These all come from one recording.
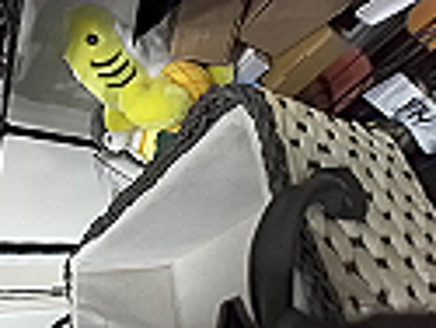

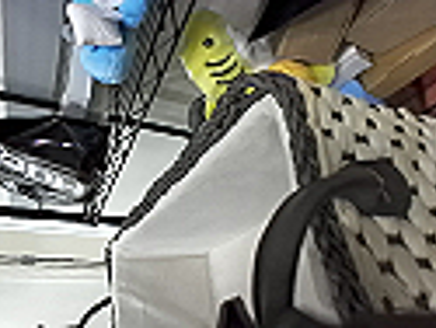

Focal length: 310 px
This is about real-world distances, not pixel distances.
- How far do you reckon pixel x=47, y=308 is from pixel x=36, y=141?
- The distance is about 2656 millimetres.
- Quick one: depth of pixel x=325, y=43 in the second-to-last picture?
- Looks like 430 millimetres.
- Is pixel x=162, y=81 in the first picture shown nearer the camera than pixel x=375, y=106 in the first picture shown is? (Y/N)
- Y
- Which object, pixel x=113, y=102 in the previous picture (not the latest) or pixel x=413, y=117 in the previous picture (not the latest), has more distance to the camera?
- Pixel x=413, y=117 in the previous picture (not the latest) lies farther out.
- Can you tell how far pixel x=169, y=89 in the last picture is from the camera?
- The depth is 941 millimetres.
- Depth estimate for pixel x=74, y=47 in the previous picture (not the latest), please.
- Close to 457 millimetres.
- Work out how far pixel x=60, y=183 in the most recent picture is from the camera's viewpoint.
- About 571 millimetres.
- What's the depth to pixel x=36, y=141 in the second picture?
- Somewhere near 527 millimetres.
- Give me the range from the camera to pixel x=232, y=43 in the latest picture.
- About 519 millimetres from the camera.
